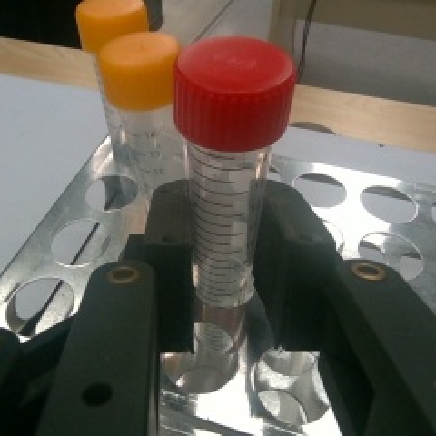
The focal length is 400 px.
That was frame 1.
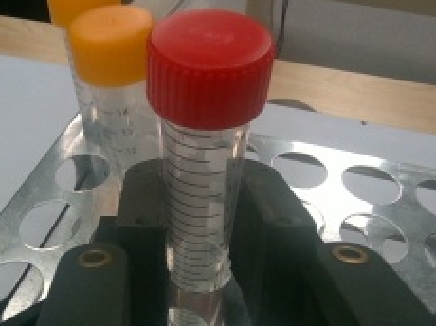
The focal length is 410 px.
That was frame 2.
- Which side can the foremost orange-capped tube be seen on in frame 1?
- Left.
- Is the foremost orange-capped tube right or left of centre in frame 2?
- Left.
